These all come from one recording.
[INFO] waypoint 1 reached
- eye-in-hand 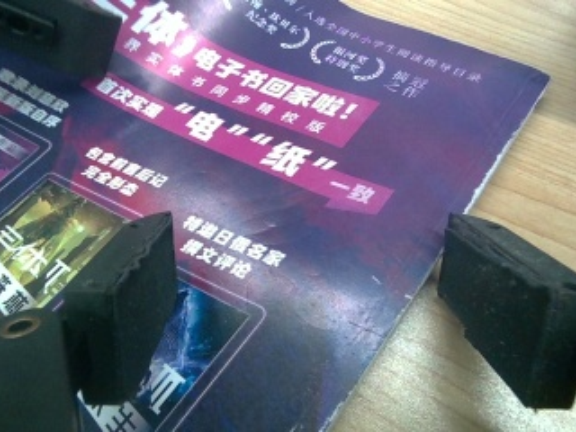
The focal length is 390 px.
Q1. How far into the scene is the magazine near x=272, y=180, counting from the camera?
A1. Roughly 11.9 centimeters

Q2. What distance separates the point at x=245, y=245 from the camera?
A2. Roughly 10.8 centimeters

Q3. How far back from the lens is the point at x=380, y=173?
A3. Roughly 11.7 centimeters

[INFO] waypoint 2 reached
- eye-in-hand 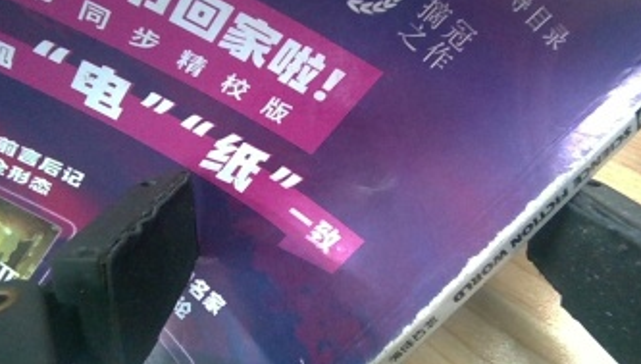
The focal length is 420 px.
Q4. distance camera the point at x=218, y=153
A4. Roughly 10.2 centimeters

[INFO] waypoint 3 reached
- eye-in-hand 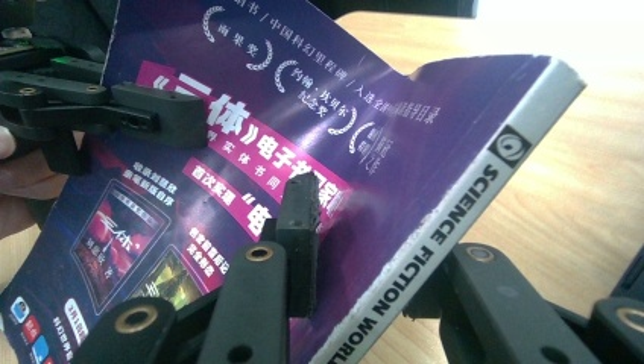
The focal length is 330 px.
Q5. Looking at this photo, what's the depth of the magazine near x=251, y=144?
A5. Roughly 14.8 centimeters

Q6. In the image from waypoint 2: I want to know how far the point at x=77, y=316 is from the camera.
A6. Roughly 5.9 centimeters

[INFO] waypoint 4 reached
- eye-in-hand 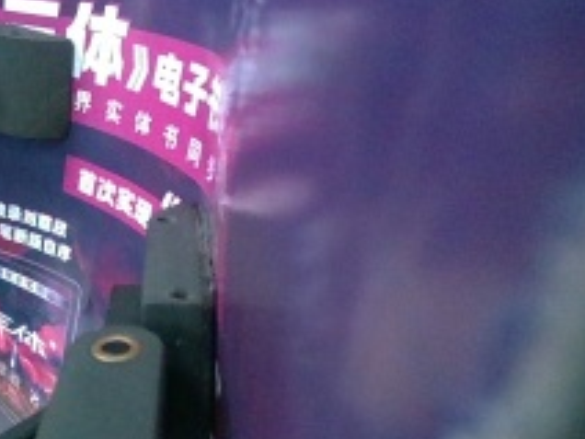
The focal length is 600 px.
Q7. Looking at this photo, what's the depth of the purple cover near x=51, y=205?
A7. Roughly 14.1 centimeters

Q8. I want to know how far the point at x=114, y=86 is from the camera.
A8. Roughly 12.6 centimeters

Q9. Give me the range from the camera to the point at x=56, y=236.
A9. Roughly 14.3 centimeters

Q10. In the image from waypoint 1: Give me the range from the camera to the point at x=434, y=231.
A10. Roughly 10.6 centimeters

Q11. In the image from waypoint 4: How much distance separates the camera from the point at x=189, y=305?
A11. Roughly 8.6 centimeters

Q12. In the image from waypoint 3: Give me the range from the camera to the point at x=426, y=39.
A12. Roughly 43.6 centimeters

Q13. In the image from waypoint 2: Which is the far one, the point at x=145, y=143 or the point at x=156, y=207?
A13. The point at x=145, y=143

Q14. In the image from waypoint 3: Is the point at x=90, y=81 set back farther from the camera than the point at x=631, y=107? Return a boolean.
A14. False

